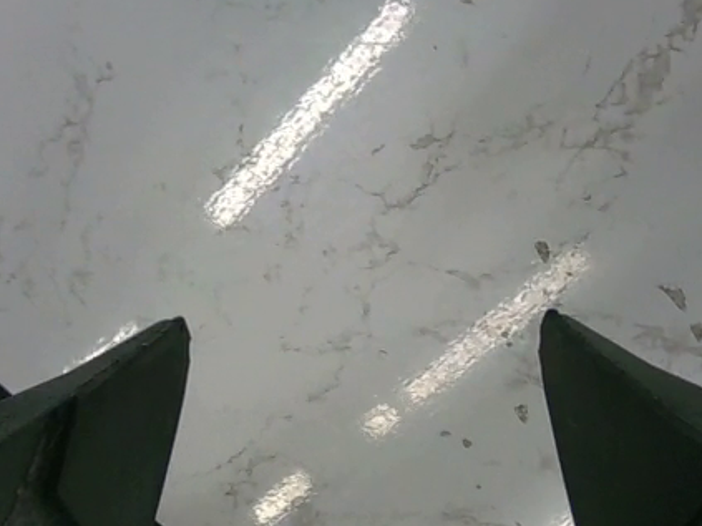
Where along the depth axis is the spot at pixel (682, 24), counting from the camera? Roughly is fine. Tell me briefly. Somewhere near 251 millimetres.
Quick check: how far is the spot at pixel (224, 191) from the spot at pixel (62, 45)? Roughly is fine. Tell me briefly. Approximately 101 millimetres.
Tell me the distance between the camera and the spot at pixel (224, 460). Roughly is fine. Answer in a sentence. The depth is 370 millimetres.
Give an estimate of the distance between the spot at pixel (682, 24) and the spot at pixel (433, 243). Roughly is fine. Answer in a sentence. It comes to 136 millimetres.
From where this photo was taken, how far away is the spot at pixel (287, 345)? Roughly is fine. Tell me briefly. About 336 millimetres.
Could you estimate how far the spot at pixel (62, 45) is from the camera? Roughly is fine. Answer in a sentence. The camera is 305 millimetres from the spot at pixel (62, 45).
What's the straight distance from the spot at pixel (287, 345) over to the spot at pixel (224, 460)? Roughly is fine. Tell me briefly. Best guess: 86 millimetres.
